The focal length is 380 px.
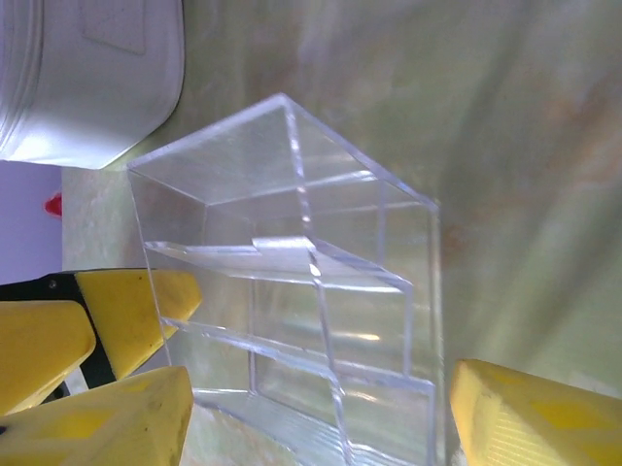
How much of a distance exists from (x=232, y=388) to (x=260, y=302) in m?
0.061

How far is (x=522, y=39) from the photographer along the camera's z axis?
10.7cm

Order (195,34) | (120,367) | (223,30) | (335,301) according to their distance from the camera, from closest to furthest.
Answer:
(335,301) < (120,367) < (223,30) < (195,34)

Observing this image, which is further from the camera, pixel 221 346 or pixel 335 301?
pixel 221 346

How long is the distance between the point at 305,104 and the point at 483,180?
0.293 ft

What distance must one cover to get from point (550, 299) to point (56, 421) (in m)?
0.118

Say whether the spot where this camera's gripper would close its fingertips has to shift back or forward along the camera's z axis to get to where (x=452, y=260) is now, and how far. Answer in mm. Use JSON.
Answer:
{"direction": "forward", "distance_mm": 30}

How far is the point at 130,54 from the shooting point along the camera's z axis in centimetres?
22.5

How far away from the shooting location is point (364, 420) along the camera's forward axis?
150 millimetres

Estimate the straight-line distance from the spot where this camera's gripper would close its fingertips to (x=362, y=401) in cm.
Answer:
6.7

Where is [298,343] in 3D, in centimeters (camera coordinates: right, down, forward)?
(-0.7, 5.1, 17.6)

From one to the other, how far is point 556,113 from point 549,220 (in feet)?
0.096

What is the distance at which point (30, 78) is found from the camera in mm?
206

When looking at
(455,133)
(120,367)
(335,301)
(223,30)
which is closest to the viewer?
(455,133)

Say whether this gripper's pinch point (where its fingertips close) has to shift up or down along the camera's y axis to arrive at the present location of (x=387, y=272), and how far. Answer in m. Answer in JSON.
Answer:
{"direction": "up", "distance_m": 0.023}

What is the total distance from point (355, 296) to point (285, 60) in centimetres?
11.6

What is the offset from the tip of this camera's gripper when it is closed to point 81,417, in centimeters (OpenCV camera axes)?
(-4.6, -0.1, -2.2)

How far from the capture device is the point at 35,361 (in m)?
0.093

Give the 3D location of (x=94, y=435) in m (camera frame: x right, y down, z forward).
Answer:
(-0.036, 0.033, 0.061)

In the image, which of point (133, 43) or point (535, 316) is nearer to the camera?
point (535, 316)

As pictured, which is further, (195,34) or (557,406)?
(195,34)

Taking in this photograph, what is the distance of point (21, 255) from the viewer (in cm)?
55.1

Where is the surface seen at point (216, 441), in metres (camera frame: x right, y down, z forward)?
(-0.060, 0.128, 0.231)

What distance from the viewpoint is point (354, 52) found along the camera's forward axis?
15.1 cm

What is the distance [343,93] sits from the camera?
0.508ft

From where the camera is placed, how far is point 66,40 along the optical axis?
202mm

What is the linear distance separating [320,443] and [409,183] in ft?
0.393
